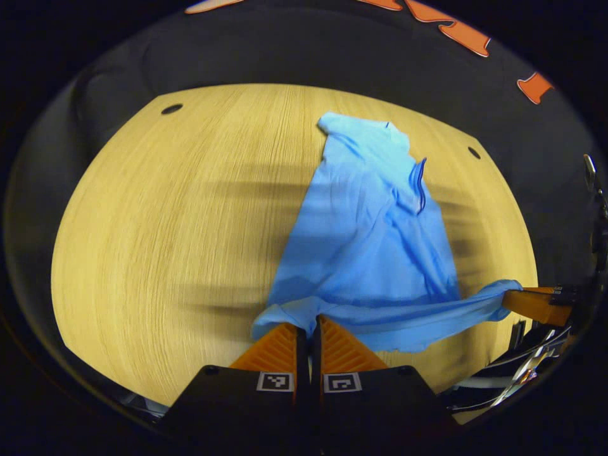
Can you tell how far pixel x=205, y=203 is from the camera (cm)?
23.4 cm
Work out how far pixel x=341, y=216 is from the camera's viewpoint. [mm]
235 mm
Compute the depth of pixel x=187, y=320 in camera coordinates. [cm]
16.7 cm
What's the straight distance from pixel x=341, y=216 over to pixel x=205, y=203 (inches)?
6.7 in
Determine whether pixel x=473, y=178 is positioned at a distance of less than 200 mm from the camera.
no
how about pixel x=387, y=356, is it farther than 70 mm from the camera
yes
